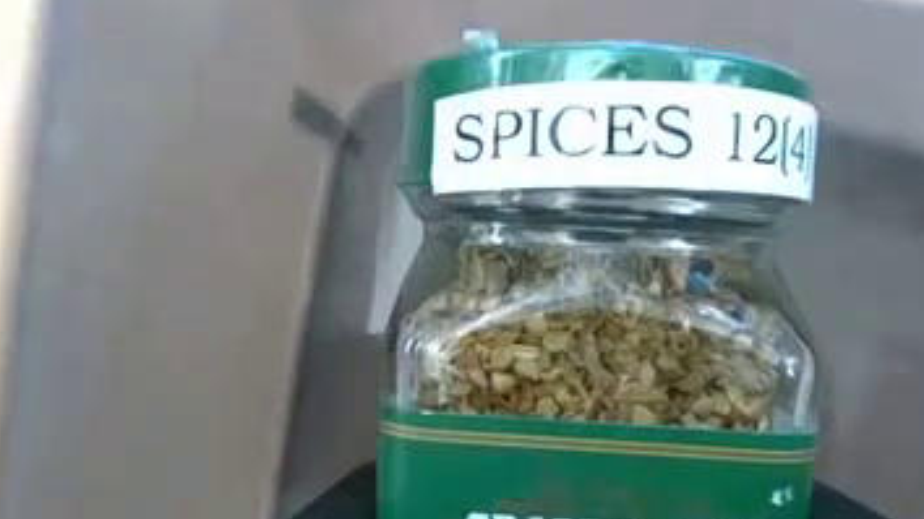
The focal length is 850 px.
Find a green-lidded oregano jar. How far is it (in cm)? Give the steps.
Pixel: (596, 431)
Endpoints: (382, 422), (815, 434)
Size in pixels = sqrt((815 - 382)**2 + (434 - 422)**2) = 433 px
Actual size ~ 3.9 cm
Depth = focal length * actual size / size in pixels = 850 * 3.9 / 433 = 7.7 cm
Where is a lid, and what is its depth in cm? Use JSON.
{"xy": [549, 116], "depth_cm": 7.3}
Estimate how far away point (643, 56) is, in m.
0.07
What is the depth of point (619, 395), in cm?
7.4
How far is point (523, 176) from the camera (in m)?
0.07
